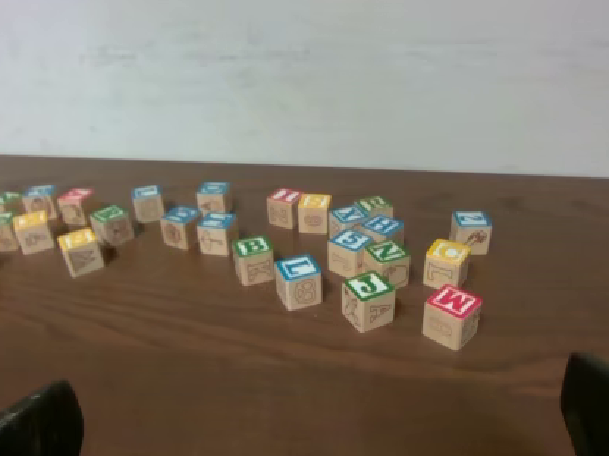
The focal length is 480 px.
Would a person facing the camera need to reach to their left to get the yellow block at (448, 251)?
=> yes
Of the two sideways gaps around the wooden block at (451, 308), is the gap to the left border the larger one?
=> yes
